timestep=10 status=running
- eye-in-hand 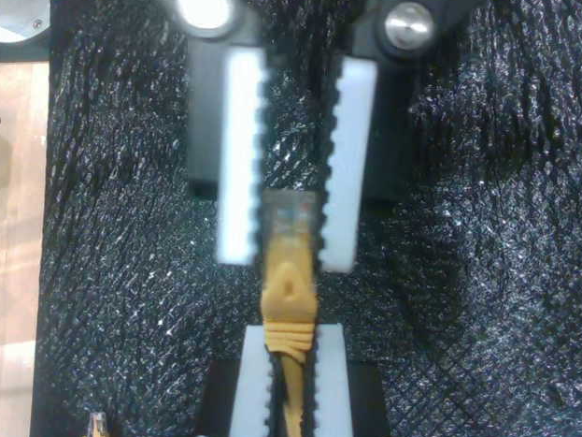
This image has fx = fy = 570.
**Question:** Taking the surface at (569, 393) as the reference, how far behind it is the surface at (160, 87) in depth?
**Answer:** about 2.6 inches

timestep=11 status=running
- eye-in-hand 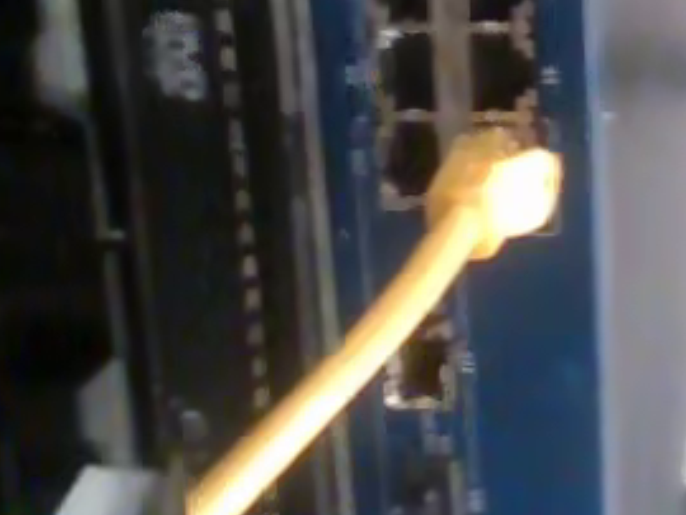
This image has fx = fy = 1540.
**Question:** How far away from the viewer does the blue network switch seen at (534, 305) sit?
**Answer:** about 9.6 inches

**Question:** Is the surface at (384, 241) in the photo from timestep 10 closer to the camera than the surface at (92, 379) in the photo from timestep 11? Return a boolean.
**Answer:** false

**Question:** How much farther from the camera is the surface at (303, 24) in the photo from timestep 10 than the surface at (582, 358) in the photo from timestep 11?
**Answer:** 5.1 inches

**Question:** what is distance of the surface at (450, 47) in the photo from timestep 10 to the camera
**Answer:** about 14.0 inches

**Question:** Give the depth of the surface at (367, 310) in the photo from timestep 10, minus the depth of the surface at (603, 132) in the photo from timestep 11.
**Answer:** 4.6 inches

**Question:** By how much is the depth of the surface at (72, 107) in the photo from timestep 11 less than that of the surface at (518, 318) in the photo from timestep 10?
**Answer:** 3.7 inches

